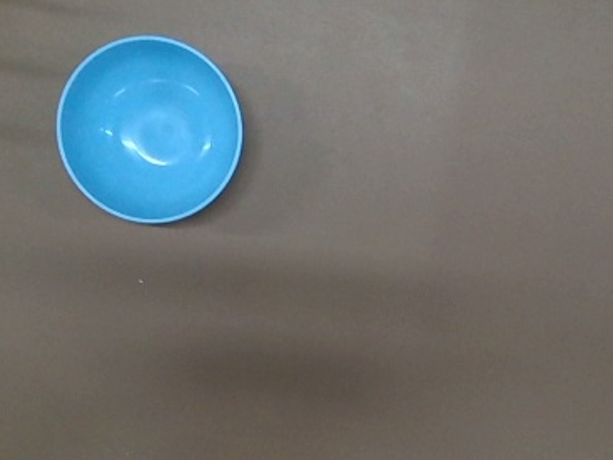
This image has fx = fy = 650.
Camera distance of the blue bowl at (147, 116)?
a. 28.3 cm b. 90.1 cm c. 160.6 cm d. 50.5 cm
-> d
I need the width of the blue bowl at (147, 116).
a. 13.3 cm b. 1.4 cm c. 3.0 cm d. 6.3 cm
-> a
